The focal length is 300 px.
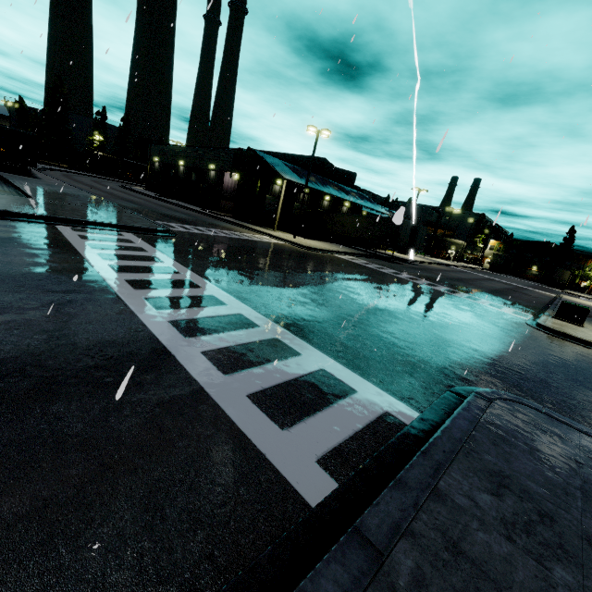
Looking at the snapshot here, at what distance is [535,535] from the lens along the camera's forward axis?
9.73 ft

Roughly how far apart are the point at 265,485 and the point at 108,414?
2031mm

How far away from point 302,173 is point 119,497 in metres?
37.6

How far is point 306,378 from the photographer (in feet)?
17.4

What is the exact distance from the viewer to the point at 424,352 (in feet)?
26.0

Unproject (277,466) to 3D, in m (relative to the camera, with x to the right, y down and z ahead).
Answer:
(-0.22, 1.94, 3.36)

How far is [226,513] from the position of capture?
2732mm

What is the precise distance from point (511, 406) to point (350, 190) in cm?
4426

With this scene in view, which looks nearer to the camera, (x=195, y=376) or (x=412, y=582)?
(x=412, y=582)

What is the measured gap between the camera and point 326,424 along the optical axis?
4.26m

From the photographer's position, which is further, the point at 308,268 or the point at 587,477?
the point at 308,268

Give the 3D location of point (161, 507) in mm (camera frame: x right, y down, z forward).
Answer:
(-1208, 1897, 2656)

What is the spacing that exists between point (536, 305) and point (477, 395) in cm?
2498

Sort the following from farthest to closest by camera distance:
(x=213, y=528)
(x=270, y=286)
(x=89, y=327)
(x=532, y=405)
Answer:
(x=270, y=286) → (x=532, y=405) → (x=89, y=327) → (x=213, y=528)

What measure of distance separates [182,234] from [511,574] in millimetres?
18174

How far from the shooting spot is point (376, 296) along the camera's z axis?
13375 millimetres

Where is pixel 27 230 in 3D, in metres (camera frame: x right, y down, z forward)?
(-9.43, -2.29, 10.38)

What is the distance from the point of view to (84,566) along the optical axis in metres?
2.15

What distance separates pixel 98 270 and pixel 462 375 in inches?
389

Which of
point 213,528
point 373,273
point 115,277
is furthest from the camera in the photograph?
point 373,273

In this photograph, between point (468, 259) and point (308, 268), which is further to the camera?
point (468, 259)

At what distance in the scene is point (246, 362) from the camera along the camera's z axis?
5371mm

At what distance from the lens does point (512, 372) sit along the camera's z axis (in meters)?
8.08
